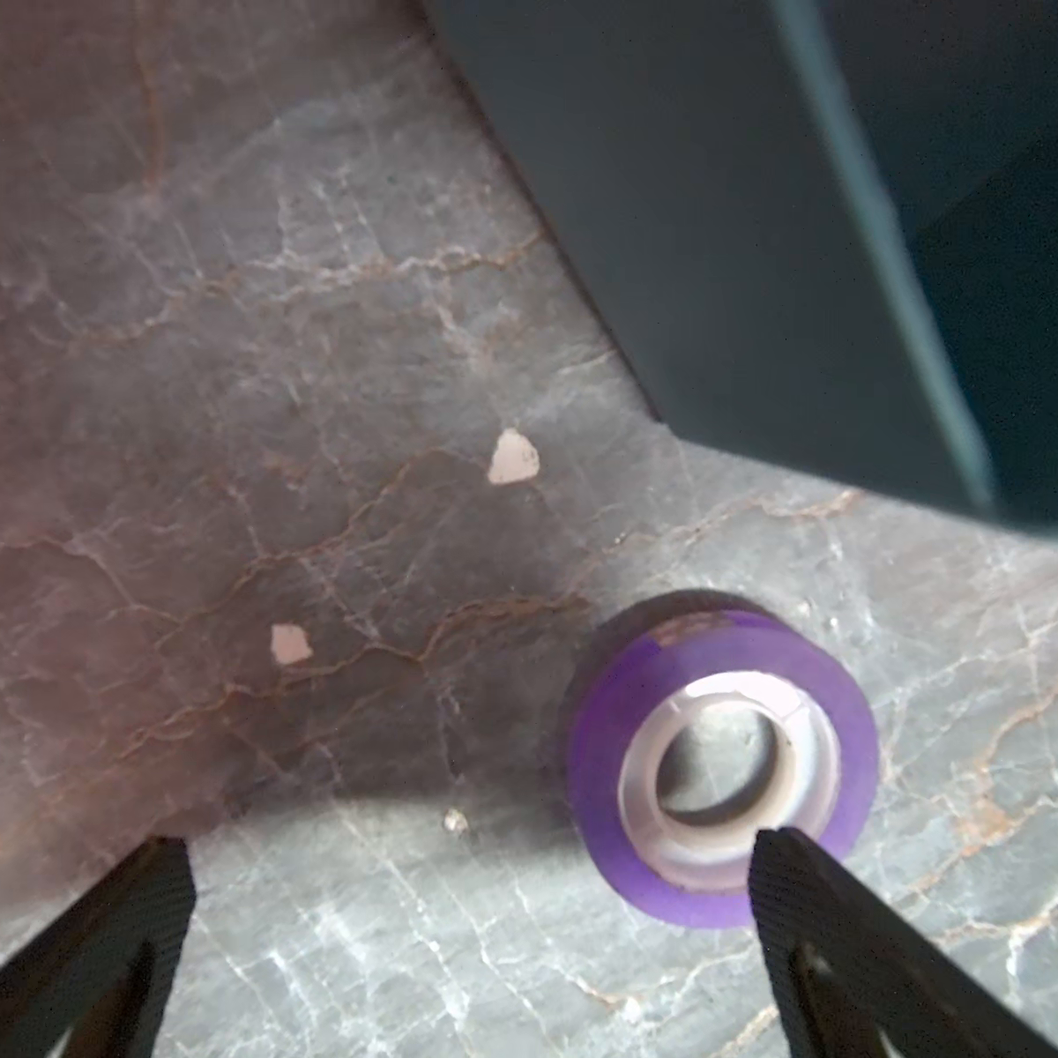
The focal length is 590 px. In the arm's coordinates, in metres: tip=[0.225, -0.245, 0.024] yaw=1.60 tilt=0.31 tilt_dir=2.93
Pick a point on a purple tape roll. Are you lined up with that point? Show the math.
Purple tape roll: pixel (740, 641)
Going straight down, the gripper lands at: (466, 802)
Error right in the image ≈ 0.046 m
Error up in the image ≈ 0.030 m
Image right, in the arm's axes = (cos(yaw), sin(yaw)) = (cos(1.60), sin(1.60)) = (-0.029, 1.000)
Image up, in the arm's axes = (-sin(yaw), cos(yaw)) = (-1.000, -0.029)
Move = error right · image right + error up · image up = 0.046 · (-0.029, 1.000) + 0.030 · (-1.000, -0.029) = (-0.031, 0.045) m
Target = tip + move = (0.225, -0.245) + (-0.031, 0.045) = (0.194, -0.200) m
Distance to move = √((-0.031)² + 0.045²) = 0.055 m
Lined up (within 0.02 m)? 0.055 ≥ 0.02, so no
